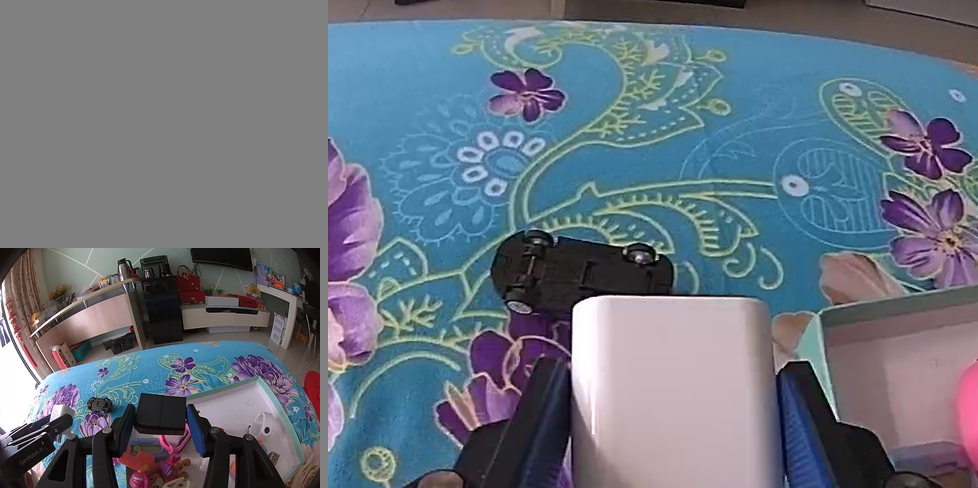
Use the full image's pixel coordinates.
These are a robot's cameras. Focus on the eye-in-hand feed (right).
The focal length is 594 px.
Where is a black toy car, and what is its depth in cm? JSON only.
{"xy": [578, 272], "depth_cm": 23.6}
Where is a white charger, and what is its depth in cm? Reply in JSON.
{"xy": [670, 400], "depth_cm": 10.7}
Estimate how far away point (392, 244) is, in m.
0.253
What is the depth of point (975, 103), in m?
0.385
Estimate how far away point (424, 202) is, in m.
0.270
